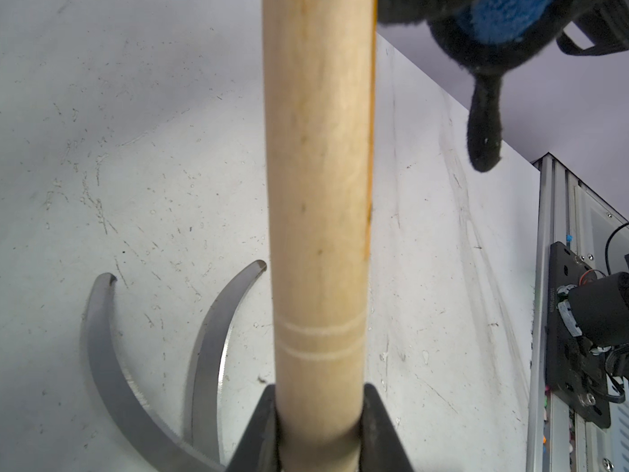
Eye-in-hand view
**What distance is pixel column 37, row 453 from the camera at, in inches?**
5.8

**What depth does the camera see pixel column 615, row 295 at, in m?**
0.294

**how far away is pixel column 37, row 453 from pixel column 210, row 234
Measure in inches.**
5.3

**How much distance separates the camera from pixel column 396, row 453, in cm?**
6.8

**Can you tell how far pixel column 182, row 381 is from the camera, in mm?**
181

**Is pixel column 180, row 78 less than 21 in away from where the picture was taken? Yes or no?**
Yes

